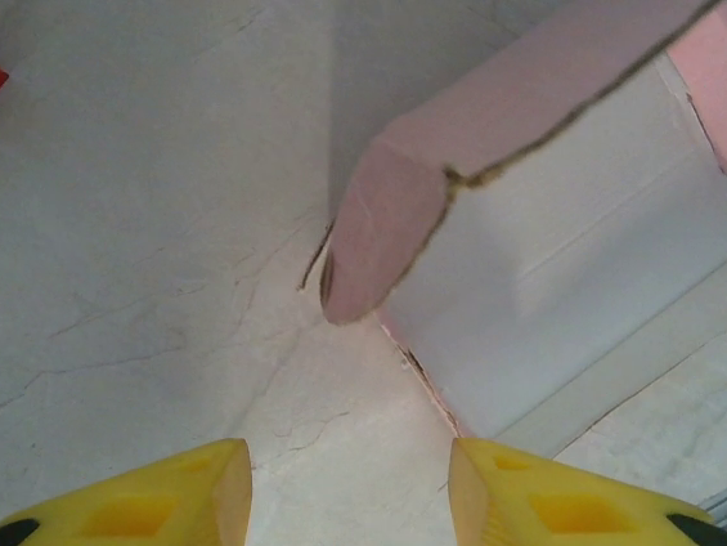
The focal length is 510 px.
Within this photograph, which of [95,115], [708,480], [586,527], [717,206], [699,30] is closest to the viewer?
[586,527]

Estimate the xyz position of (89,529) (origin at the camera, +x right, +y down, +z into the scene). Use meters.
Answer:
(-0.036, 0.033, 0.064)

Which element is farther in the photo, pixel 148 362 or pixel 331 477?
pixel 331 477

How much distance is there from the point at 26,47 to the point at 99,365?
134 mm

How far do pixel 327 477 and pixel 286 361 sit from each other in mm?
63

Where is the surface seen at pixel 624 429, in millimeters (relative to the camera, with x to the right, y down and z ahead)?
(143, 86, 280)

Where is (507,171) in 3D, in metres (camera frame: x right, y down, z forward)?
(0.069, -0.048, 0.245)

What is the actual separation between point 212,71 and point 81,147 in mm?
63

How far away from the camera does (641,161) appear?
261 millimetres

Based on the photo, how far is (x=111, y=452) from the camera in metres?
0.22

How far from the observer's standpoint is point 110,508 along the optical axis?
68mm

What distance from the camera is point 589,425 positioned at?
0.901 feet

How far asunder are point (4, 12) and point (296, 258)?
0.15 m

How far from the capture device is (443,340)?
0.25 m

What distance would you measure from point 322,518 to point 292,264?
0.13 m

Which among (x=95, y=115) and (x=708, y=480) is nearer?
(x=95, y=115)

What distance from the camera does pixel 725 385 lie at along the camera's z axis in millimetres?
291

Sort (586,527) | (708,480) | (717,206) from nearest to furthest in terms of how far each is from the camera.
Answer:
(586,527), (717,206), (708,480)

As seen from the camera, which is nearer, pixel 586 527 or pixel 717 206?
pixel 586 527

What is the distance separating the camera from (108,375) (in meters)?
0.22

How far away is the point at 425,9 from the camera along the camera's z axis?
0.750 ft

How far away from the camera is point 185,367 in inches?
8.87
